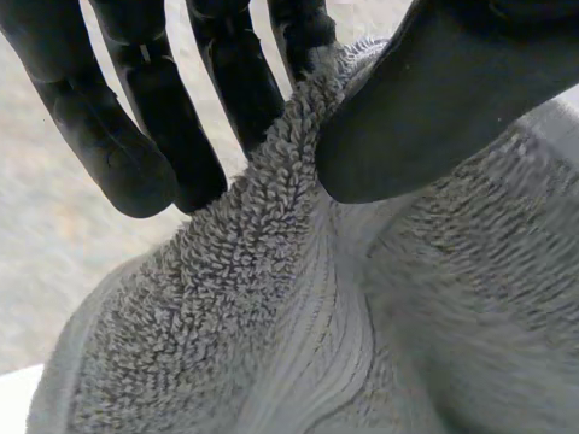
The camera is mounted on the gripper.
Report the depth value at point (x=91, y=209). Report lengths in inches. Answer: 21.2 inches from the camera.
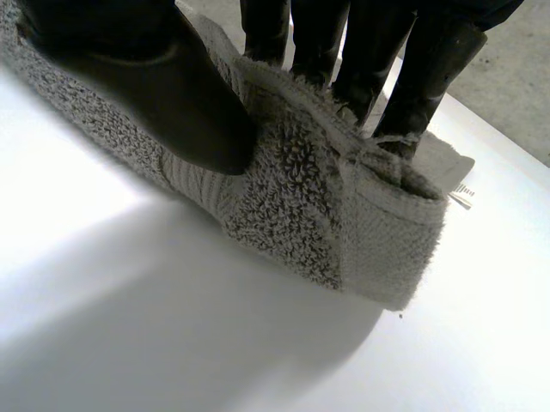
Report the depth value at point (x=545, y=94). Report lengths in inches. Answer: 22.2 inches from the camera.
